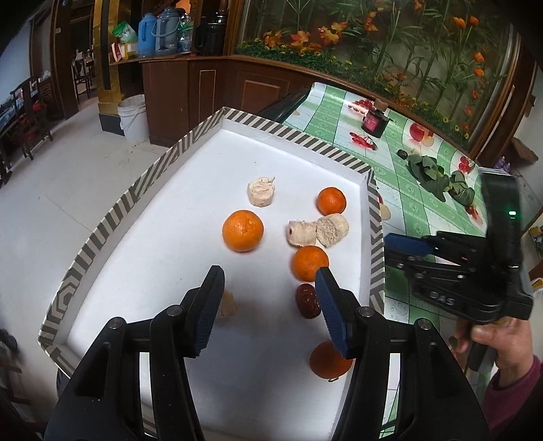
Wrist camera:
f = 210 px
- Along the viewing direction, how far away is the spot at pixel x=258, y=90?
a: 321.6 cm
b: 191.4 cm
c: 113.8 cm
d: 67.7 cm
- c
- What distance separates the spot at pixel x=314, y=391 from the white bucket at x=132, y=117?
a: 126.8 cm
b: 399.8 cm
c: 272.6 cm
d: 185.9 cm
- d
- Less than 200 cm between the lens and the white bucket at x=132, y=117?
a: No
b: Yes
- b
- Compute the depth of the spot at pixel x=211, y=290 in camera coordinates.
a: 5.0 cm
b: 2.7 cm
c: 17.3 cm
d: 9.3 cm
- d
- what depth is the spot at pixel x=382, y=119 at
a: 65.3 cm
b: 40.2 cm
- b
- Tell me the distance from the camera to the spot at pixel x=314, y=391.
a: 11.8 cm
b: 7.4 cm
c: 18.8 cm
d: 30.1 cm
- a
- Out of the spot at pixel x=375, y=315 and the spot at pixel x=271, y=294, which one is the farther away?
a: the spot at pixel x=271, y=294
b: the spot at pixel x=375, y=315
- a
